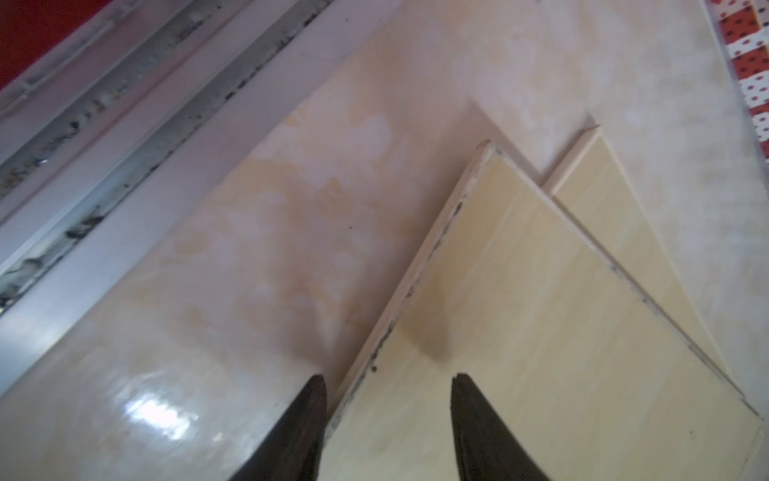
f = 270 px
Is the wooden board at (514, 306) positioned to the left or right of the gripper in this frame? right
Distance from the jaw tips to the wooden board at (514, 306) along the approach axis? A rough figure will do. 3 centimetres
